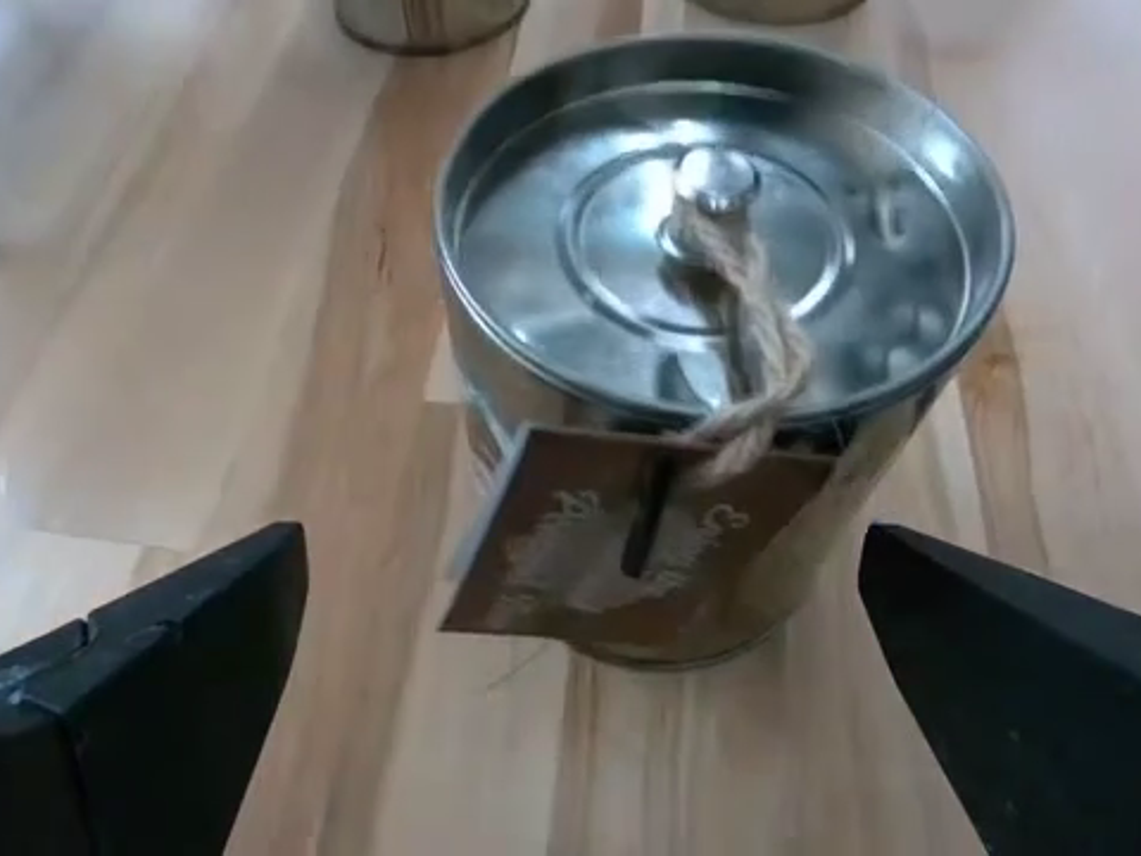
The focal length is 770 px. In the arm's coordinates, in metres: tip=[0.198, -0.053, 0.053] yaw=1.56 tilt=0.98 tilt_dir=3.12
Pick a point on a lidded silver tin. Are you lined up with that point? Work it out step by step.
Lidded silver tin: pixel (719, 357)
Going straight down, the gripper lands at: (582, 568)
Offset right in the image ≈ 0.015 m
Offset up in the image ≈ 0.012 m
Image right, in the arm's axes = (cos(yaw), sin(yaw)) = (cos(1.56), sin(1.56)) = (0.011, 1.000)
Image up, in the arm's axes = (-sin(yaw), cos(yaw)) = (-1.000, 0.011)
Move = offset right * image right + offset up * image up = 0.015 * (0.011, 1.000) + 0.012 * (-1.000, 0.011) = (-0.012, 0.015) m
Target = tip + move = (0.198, -0.053) + (-0.012, 0.015) = (0.186, -0.038) m
Distance to move = sqrt((-0.012)^2 + 0.015^2) = 0.019 m
Lined up (within 0.02 m)? 0.019 < 0.02, so yes
